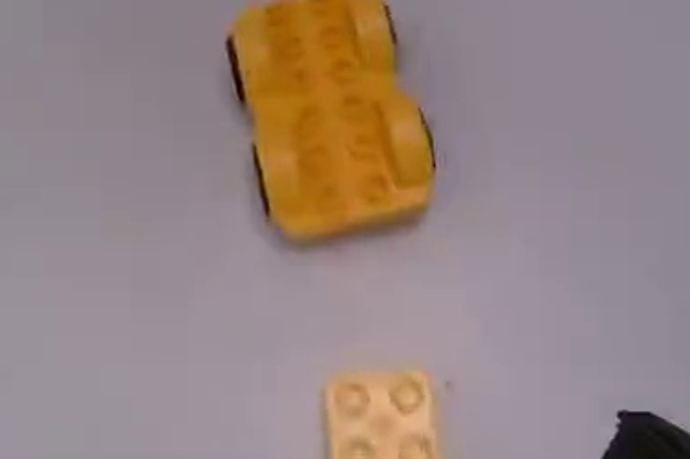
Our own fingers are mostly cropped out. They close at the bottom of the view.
**Question:** For alignment with the block at (390, 458), how much vertical motion in the tool frame does the gripper need (centimetres)?
**Answer:** Estimate: 8.7 cm down.

**Question:** Find the left/right offset of the block at (390, 458) relative to the tips of the gripper. Answer in centimetres.
**Answer:** Close to 3.7 cm to the right.

**Question:** what's the forward distance to the block at (390, 458) from the fingertips along the approach axis
Answer in centimetres.
**Answer:** Around 8.3 cm to go.

